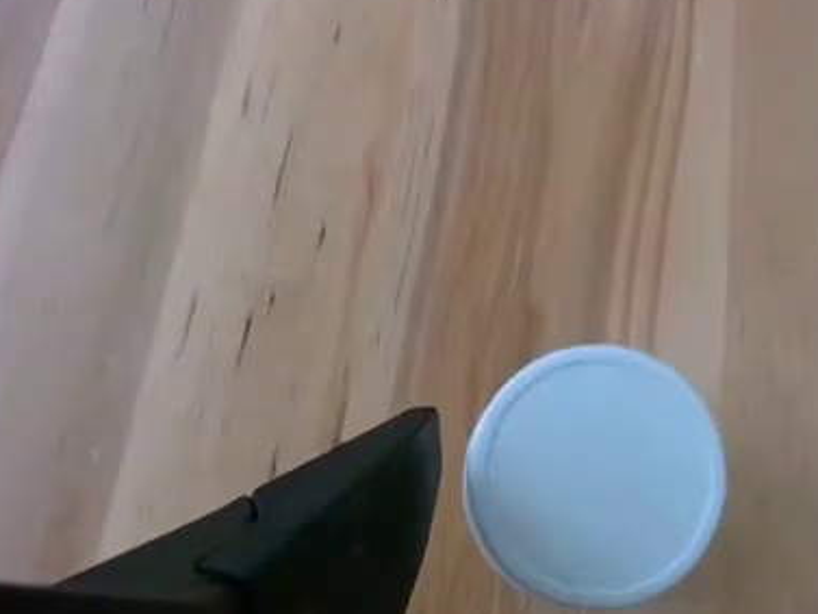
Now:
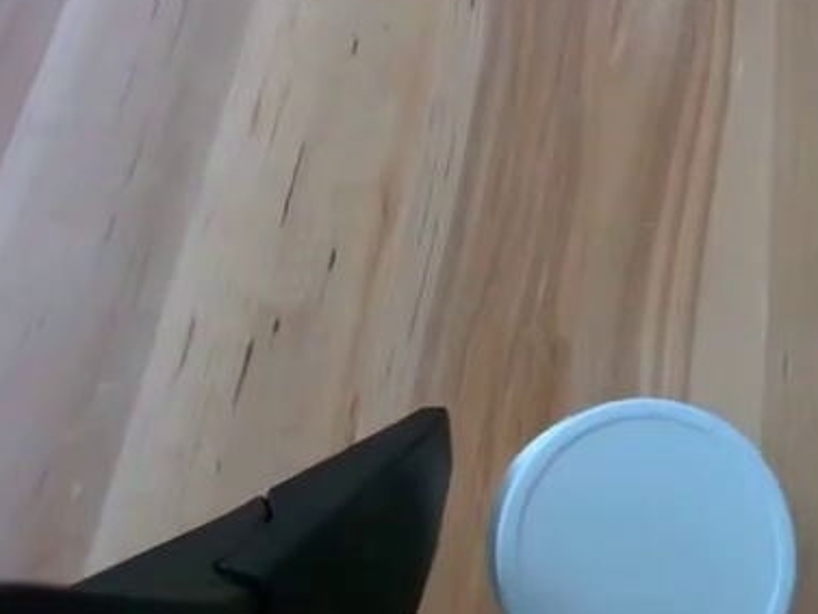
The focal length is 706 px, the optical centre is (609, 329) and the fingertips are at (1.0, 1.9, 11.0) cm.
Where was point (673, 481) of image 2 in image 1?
[622, 414]
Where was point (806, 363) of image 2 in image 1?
[762, 322]
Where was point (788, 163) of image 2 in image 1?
[746, 140]
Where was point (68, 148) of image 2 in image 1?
[70, 141]
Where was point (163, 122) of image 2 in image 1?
[159, 112]
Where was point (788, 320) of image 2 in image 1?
[746, 283]
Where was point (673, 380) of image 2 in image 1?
[639, 341]
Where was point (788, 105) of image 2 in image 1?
[746, 85]
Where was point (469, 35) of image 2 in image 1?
[445, 24]
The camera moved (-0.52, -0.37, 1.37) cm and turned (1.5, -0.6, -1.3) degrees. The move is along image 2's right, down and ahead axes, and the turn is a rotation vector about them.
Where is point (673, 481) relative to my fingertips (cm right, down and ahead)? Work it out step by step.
In image 1: (622, 414)
Lens distortion: small
Corrected for the turn = (622, 414) rotated by (-1.5, 0.6, 1.3) degrees = (627, 433)
Parallax in y = 433 - 481 = -48 px
Pixels from centre = 433 - 329 = 104 px
Depth = (focal length * move down - pixels from centre * move ahead) / parallax = (706 * (-0.37) - 104 * 1.37) / (-48) = (-261.22 - 142.48) / (-48) = -403.7 / (-48) = 8.4 cm
Right of the camera = (x - centre x) * depth / focal length = (673 - 609) * 8.4 / 706 = 0.8 cm
Down from the camera = (y - centre y) * depth / focal length = (481 - 329) * 8.4 / 706 = 1.8 cm
Offset = (right, down, depth) - fingertips = (0.8, 1.8, 8.4) - (1.0, 1.9, 11.0) = (-0.2, -0.1, -2.6) cm
Would the fingertips close on that exact spot? yes
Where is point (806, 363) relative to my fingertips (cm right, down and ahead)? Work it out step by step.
In image 1: (762, 322)
Lens distortion: small
Corrected for the turn = (762, 322) rotated by (-1.5, 0.6, 1.3) degrees = (770, 344)
Parallax in x = 770 - 806 = -36 px
Pixels from centre = 770 - 609 = 161 px
Depth = (focal length * move right - pixels from centre * move ahead) / parallax = (706 * (-0.52) - 161 * 1.37) / (-36) = (-367.12 - 220.57) / (-36) = -587.69 / (-36) = 16.3 cm
Right of the camera = (x - centre x) * depth / focal length = (806 - 609) * 16.3 / 706 = 4.5 cm
Down from the camera = (y - centre y) * depth / focal length = (363 - 329) * 16.3 / 706 = 0.8 cm
Offset = (right, down, depth) - fingertips = (4.5, 0.8, 16.3) - (1.0, 1.9, 11.0) = (3.5, -1.1, 5.3) cm
Would the fingertips close on that exact spot? no
